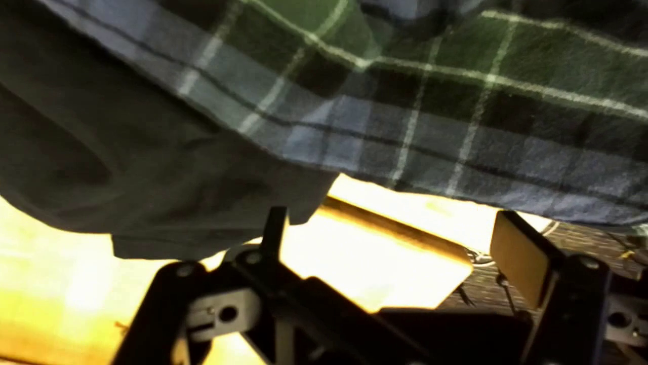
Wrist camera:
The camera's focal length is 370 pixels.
Need to know how much deeper pixel (621, 47) is than pixel (314, 320). Use cm. Roughly is fine. -> 5 centimeters
How far is pixel (600, 306) from me, looking through this camera, in cm? Roughly is fine. -> 9 centimeters
Looking at this photo, what's the depth of pixel (186, 244), in cm? Roughly is fine. -> 25 centimeters
I'd like to know which is nearer the camera: pixel (413, 277) or pixel (355, 93). -> pixel (355, 93)
